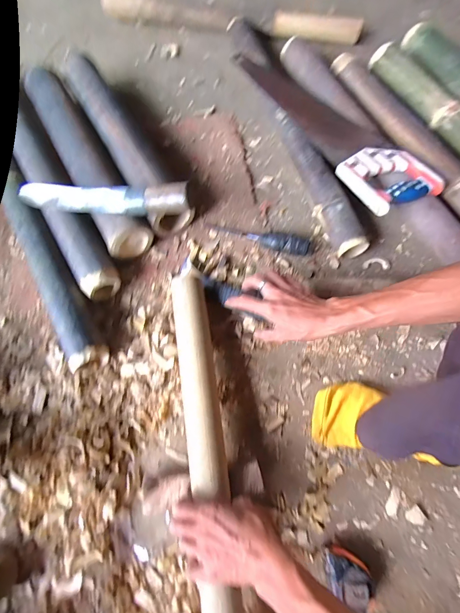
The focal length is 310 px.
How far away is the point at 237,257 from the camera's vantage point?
570 mm

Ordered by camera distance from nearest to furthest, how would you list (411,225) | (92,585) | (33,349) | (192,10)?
(92,585)
(33,349)
(411,225)
(192,10)

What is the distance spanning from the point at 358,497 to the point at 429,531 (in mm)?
101

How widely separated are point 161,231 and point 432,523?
603 mm

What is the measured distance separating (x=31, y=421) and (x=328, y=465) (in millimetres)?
449

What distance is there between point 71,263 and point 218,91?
53.3 cm

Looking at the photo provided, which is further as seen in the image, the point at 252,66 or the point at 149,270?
the point at 252,66

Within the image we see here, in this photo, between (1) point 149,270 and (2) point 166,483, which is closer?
(2) point 166,483

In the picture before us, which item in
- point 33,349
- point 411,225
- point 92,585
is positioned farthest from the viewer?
point 411,225

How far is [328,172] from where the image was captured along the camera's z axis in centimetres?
56.7

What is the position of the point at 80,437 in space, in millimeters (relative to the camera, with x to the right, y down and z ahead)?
(-208, 182, 435)

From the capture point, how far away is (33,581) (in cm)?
39.6

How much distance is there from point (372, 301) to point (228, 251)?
28.0 cm

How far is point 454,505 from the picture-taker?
1.459ft

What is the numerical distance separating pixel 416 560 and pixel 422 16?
1.110 meters

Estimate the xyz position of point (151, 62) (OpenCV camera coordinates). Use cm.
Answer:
(-18.7, -58.2, 74.8)

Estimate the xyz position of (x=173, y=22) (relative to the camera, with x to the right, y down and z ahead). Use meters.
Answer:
(-0.139, -0.704, 0.776)

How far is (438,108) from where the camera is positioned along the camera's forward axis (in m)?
0.614

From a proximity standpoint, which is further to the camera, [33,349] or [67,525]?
[33,349]

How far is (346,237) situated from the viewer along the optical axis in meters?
0.526

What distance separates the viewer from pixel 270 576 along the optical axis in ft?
1.017

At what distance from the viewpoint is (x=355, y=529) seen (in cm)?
43.5

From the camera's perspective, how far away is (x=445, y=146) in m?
0.585
